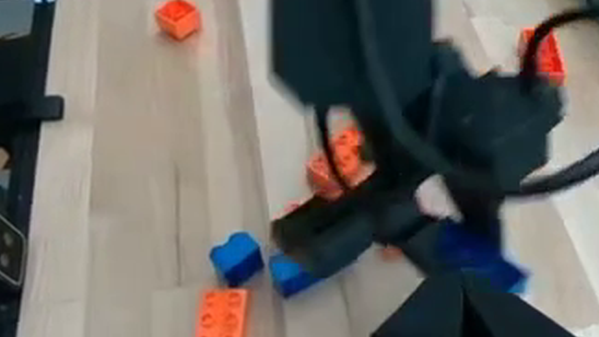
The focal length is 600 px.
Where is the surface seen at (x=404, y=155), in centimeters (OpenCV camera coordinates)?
(5.1, -0.6, 28.7)

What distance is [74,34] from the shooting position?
2.098 feet

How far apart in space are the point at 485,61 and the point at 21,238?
43.0 centimetres

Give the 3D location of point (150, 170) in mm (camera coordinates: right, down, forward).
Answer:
(-121, 2, 532)

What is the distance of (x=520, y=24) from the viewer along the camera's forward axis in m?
0.607

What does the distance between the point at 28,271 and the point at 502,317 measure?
0.468 m

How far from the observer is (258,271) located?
1.532 feet

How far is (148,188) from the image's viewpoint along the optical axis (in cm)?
52.2

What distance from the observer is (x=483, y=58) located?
1.913 ft

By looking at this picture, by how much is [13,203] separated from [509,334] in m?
0.515

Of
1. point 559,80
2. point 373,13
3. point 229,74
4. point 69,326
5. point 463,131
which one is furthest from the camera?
point 229,74

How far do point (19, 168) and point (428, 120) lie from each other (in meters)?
0.392

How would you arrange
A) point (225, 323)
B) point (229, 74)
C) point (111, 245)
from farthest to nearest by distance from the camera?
point (229, 74) > point (111, 245) > point (225, 323)

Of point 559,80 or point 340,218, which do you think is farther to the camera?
point 559,80

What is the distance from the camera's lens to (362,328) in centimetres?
43.2

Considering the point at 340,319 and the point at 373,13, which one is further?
the point at 340,319

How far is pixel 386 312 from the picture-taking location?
1.435 feet

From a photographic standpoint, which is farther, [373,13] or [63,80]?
[63,80]

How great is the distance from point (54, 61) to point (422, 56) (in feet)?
1.500

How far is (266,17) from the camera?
0.638 m

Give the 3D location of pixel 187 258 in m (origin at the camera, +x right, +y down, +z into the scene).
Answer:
(-0.083, 0.069, 0.480)

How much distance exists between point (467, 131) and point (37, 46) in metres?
0.499

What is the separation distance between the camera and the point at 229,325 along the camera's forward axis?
42.1 centimetres
